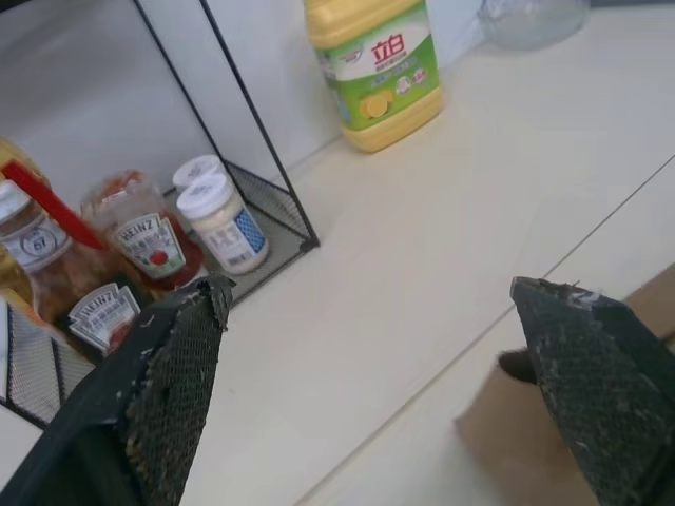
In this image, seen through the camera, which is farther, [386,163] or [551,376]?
[386,163]

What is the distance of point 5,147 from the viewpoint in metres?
0.327

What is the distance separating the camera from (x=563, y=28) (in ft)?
1.937

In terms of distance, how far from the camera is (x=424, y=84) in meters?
0.524

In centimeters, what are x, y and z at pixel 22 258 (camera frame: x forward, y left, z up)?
(30.3, 23.3, -0.3)

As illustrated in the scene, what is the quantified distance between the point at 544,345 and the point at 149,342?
7.8cm

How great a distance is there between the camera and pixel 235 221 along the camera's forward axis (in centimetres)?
41.0

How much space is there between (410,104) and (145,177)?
12.97 inches

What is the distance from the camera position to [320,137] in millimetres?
610

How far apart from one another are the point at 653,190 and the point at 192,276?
430 millimetres

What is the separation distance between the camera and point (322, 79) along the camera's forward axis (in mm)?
572

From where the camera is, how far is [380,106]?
0.511m

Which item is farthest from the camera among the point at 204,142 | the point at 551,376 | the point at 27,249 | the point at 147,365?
the point at 204,142

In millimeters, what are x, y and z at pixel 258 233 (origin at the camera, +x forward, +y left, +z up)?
(440, 83, 22)

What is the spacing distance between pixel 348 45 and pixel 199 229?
0.854 feet

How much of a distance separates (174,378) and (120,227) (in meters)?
0.351

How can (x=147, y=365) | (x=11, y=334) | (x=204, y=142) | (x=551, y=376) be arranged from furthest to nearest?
(x=204, y=142)
(x=11, y=334)
(x=551, y=376)
(x=147, y=365)

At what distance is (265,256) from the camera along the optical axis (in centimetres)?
44.9

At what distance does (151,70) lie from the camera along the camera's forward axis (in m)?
0.454

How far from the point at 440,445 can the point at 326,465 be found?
7.5 cm

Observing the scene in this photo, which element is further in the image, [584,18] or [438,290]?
[584,18]

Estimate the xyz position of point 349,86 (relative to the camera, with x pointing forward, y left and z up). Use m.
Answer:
(0.488, -0.014, 0.198)

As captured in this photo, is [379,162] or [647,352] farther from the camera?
[379,162]
